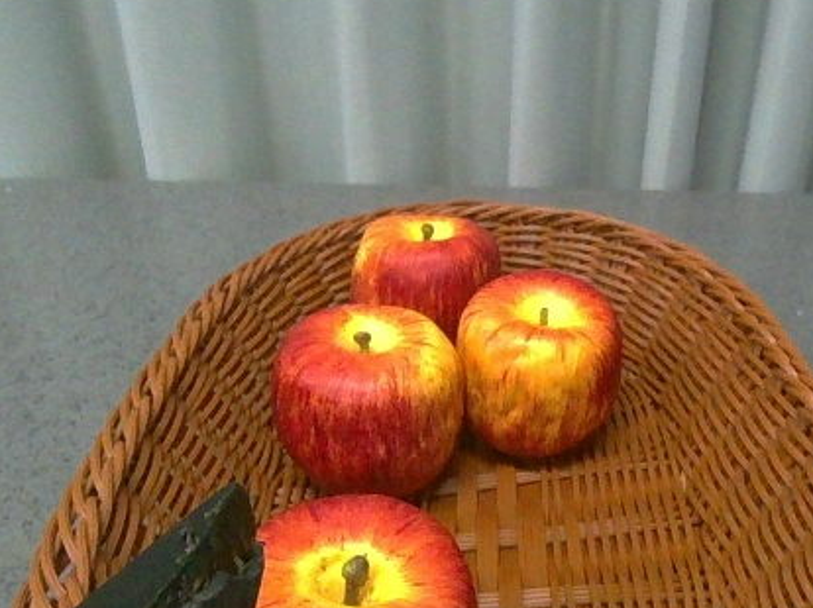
Estimate the distance from the camera to the wicker basket at (792, 373).
11.0 inches
What lateral correction lines the TCP up with the wicker basket at (792, 373)?
3.8 inches to the right
